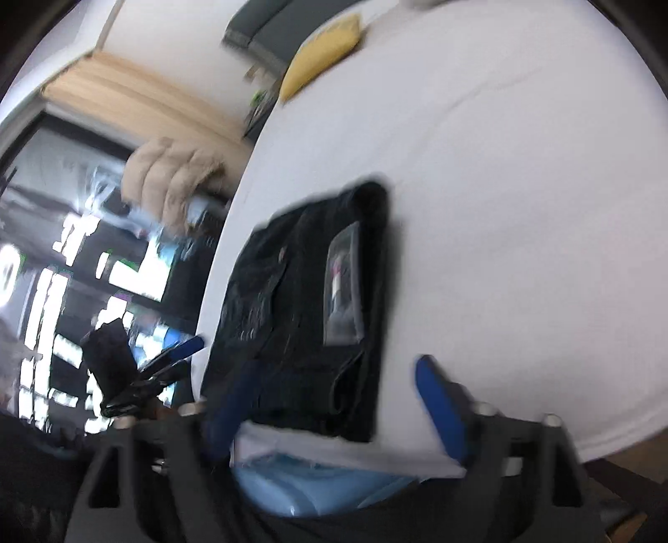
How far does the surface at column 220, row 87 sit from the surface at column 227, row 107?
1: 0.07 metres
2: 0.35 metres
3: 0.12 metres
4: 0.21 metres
4
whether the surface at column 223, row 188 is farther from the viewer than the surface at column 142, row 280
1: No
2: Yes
1
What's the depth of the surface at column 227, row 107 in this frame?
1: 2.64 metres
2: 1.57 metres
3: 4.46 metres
2
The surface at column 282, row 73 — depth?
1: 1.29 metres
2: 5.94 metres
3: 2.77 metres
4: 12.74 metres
1
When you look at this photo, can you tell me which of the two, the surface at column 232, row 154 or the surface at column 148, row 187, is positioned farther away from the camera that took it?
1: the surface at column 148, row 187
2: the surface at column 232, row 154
2
